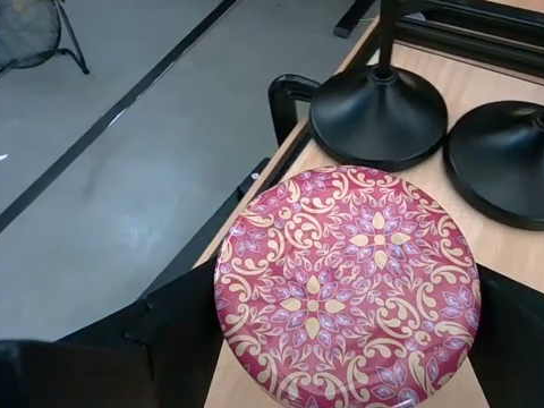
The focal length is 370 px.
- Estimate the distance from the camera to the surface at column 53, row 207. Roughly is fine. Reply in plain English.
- Estimated at 5 ft.
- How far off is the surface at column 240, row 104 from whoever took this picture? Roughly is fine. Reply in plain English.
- Somewhere near 6 ft.
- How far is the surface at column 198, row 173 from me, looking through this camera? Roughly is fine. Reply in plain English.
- That's 5 ft.
